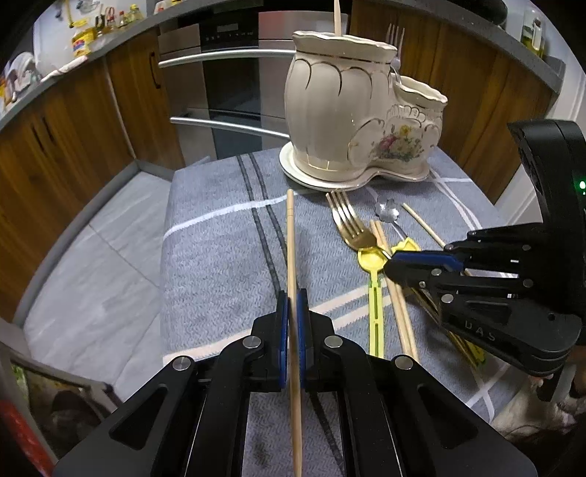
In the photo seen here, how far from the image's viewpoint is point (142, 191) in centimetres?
97.3

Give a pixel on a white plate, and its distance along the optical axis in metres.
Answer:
(293, 171), 0.215 metres

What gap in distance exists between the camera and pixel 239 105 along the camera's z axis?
1.768ft

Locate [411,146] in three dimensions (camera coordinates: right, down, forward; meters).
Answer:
(0.116, -0.091, 0.189)

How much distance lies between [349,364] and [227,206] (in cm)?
18.3

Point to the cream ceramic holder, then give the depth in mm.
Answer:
(341, 109), 144 mm

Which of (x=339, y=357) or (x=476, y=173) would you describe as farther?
(x=476, y=173)

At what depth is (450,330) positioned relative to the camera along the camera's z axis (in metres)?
0.094

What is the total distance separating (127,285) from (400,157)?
0.904m

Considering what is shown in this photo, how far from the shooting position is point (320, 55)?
122mm

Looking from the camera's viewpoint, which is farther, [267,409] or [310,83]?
[310,83]

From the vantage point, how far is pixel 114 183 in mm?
928

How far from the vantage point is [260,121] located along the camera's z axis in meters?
0.555

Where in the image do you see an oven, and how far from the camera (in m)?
[227,90], 0.510 m

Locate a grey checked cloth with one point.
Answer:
[219,249]

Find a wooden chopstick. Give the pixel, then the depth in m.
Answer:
(290, 241), 0.152 m

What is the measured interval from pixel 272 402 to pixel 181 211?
0.613 ft

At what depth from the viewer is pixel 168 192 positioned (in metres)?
0.964

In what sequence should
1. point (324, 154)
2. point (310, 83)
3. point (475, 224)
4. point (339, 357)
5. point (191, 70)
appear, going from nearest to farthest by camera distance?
point (339, 357)
point (310, 83)
point (324, 154)
point (475, 224)
point (191, 70)

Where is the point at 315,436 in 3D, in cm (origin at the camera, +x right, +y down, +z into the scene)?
(1.4, 12.3, 10.1)

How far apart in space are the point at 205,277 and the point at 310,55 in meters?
0.187

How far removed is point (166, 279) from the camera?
0.163 metres
